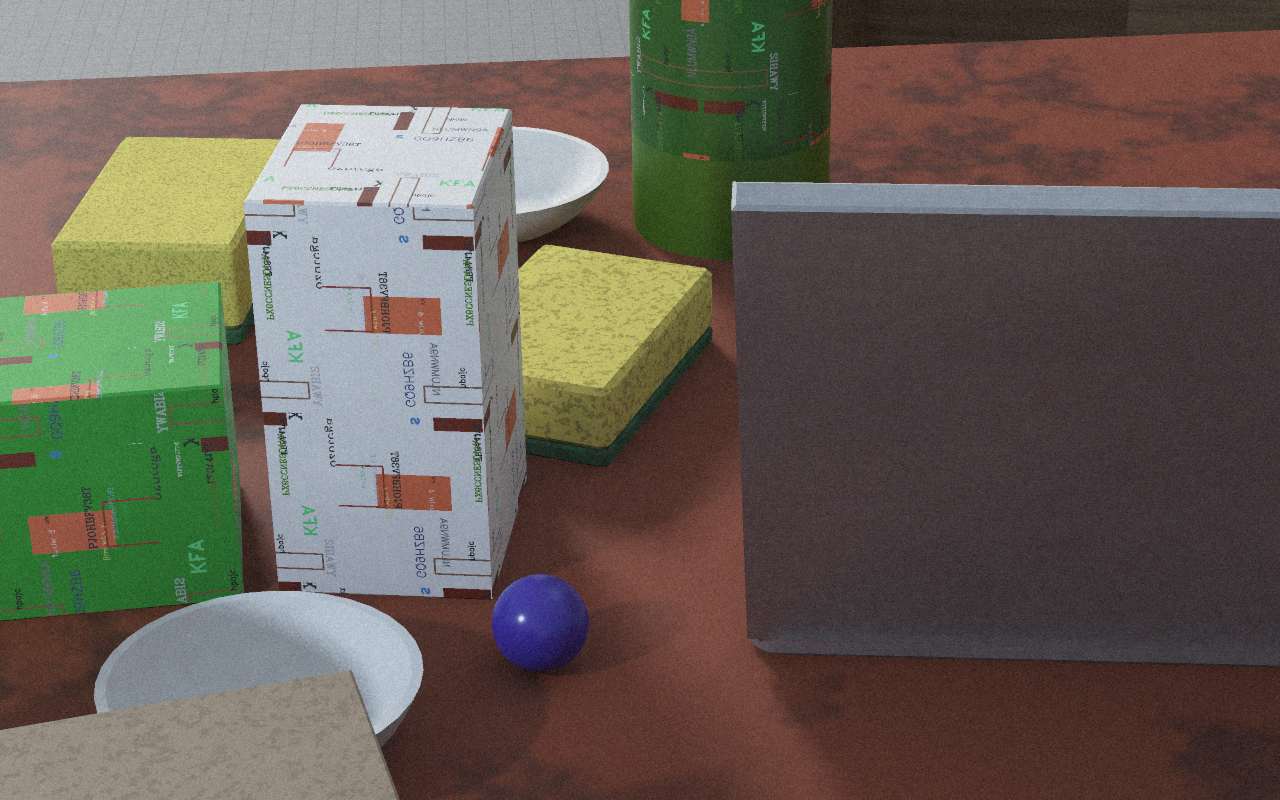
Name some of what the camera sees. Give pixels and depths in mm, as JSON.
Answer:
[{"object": "ball", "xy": [540, 623], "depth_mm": 753}]

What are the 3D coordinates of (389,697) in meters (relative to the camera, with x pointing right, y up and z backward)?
(-0.068, -0.081, -0.734)

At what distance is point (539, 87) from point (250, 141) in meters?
0.190

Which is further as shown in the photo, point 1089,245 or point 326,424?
point 326,424

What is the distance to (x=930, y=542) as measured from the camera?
718 mm

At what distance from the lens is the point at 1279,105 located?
1148 mm

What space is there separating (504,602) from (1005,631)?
141mm

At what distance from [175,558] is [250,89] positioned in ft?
1.415

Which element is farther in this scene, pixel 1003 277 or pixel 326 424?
pixel 326 424

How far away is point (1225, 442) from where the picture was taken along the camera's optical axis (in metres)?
0.667

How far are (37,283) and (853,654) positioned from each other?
1.279 ft

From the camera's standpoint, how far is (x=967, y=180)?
1.082m

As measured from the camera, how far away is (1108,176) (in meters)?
1.083

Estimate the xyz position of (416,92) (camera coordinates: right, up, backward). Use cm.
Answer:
(-9.8, 13.4, -117.9)

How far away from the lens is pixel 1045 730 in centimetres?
74.0

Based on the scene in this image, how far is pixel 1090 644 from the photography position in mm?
762

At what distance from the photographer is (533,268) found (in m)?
0.946

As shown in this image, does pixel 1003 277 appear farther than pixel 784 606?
No
